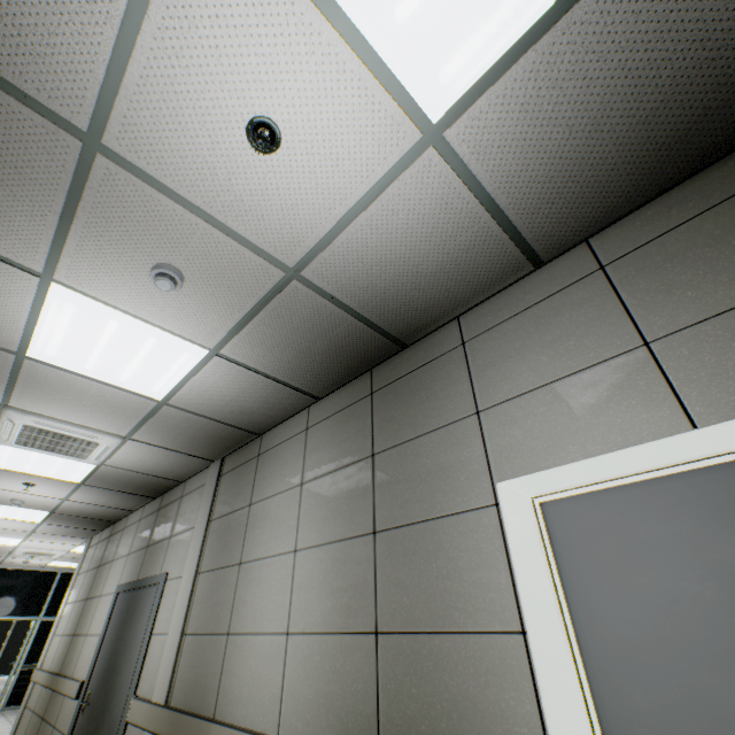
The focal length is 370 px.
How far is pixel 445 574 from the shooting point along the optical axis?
1773mm

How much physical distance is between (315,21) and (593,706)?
2460 mm

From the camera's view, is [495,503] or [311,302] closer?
[495,503]

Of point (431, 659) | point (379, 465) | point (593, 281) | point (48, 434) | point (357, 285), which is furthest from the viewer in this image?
point (48, 434)

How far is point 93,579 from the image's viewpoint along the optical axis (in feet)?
20.9

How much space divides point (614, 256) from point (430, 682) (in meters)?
2.16

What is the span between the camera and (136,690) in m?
3.56

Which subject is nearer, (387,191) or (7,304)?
(387,191)

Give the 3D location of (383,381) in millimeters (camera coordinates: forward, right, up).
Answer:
(2729, 115, -107)

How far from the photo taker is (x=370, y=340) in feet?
8.49

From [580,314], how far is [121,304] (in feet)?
8.63

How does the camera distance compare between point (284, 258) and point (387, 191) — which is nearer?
point (387, 191)

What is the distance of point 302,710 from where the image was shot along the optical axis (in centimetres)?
206

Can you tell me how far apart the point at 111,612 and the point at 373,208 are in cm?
622

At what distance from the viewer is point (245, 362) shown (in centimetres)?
279

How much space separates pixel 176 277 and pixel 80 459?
342 centimetres

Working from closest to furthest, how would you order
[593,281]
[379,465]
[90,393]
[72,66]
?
[72,66] < [593,281] < [379,465] < [90,393]

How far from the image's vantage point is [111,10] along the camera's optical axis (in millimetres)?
1208

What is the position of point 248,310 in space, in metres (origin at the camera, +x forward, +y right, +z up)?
(2.34, -0.76, 0.36)

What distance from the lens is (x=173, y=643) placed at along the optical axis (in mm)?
3354

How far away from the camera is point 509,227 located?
189cm

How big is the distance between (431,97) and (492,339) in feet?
4.07

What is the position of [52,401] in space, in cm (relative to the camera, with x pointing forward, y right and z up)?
(323, -277, -30)
